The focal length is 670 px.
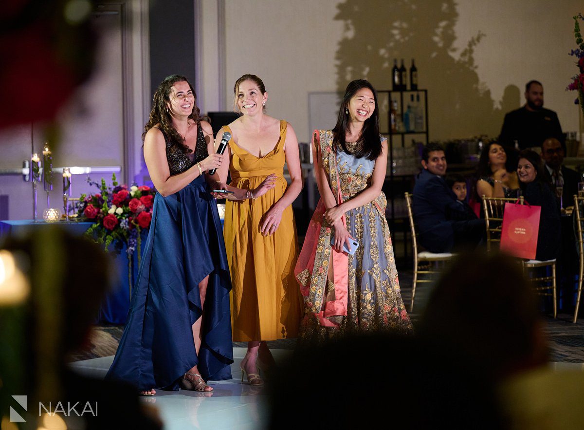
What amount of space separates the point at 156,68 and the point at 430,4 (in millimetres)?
3348

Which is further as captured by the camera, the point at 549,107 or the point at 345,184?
the point at 549,107

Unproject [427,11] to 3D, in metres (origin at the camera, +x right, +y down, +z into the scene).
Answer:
(1.62, -2.44, 8.10)

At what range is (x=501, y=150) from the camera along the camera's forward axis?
5.36m

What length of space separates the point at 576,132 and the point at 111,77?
8.49 m

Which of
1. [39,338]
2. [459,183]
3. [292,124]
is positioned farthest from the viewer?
[292,124]

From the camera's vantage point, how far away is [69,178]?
2844 millimetres

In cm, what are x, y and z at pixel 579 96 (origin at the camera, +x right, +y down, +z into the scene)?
(197, -82, 463)

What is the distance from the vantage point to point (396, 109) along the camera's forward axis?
7848 mm

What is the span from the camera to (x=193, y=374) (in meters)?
3.12

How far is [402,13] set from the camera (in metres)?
8.09

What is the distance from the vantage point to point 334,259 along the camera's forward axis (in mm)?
3082

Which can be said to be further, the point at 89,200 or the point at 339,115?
the point at 89,200

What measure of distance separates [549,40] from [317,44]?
2834 mm

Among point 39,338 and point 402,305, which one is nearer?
point 39,338

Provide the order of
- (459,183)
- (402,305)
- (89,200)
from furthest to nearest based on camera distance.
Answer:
(459,183), (89,200), (402,305)

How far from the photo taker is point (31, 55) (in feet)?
0.97

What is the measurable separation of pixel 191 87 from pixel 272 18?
17.5ft

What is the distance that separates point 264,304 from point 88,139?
2659 mm

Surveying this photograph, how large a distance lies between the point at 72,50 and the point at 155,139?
266cm

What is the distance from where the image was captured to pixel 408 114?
24.9 feet

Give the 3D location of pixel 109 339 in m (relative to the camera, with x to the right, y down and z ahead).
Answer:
(-1.17, 0.80, 4.35)

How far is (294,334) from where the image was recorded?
307 cm
